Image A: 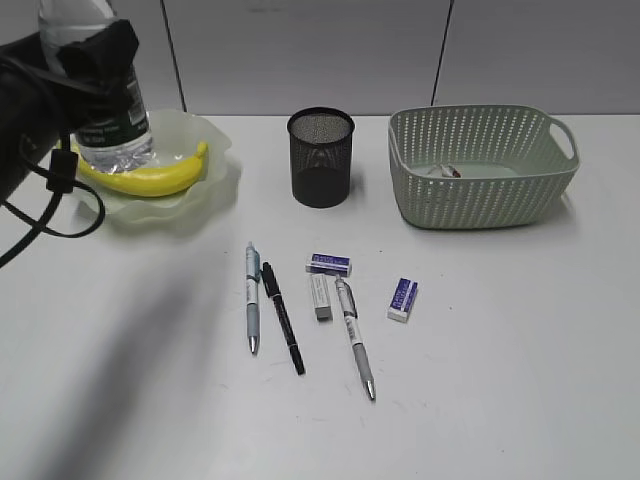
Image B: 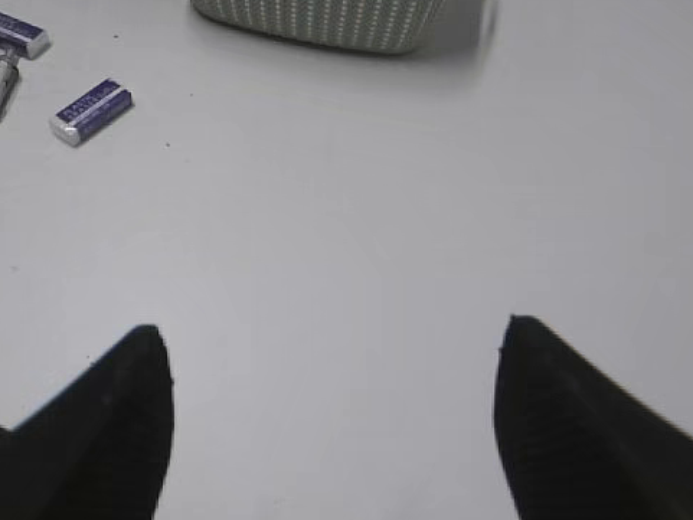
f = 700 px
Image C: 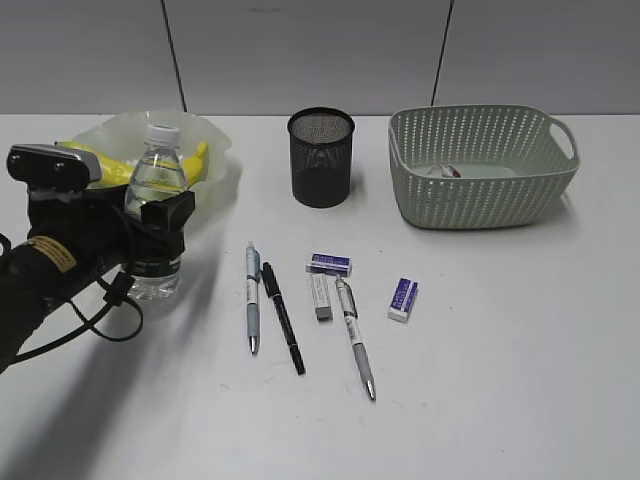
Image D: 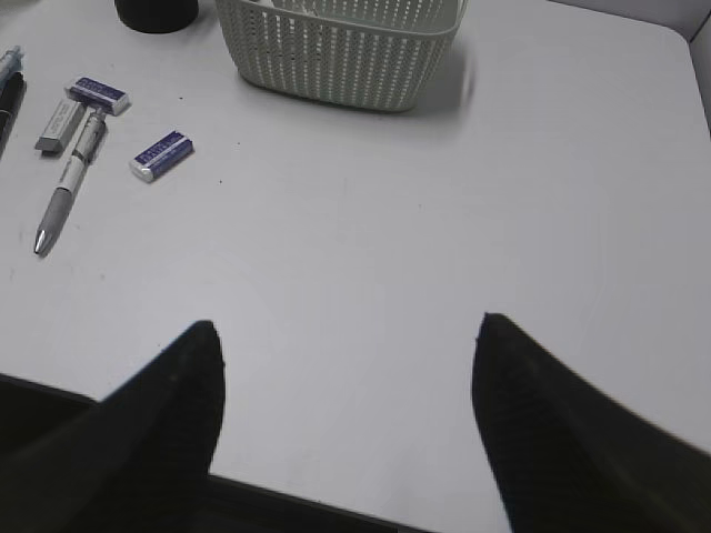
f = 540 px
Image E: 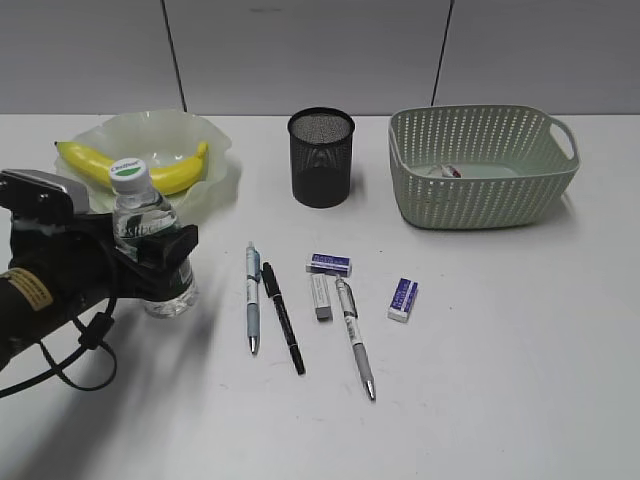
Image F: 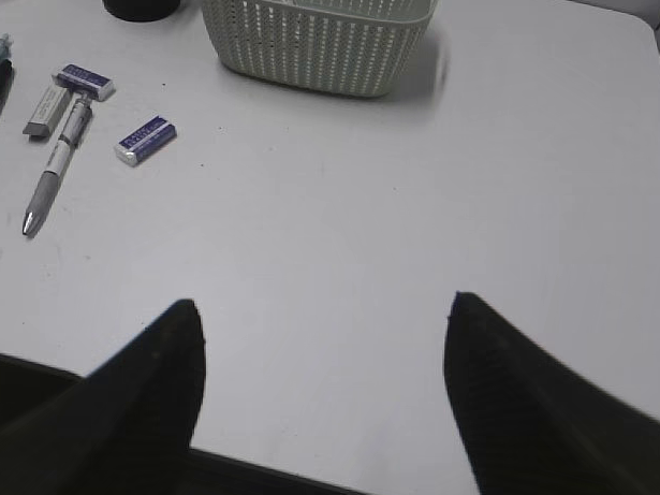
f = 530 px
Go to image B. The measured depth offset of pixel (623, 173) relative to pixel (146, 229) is 6.0cm.
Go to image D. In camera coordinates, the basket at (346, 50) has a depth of 43.7cm.
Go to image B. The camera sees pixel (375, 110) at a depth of 46.6cm.
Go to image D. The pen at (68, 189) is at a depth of 40.5cm.
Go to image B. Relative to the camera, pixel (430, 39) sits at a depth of 50.9cm.
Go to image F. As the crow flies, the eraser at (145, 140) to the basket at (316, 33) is 16.4cm.
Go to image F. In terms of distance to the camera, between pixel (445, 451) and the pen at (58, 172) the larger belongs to the pen at (58, 172).
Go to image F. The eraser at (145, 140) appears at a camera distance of 42.6cm.
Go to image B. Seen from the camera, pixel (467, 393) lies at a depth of 36.5cm.
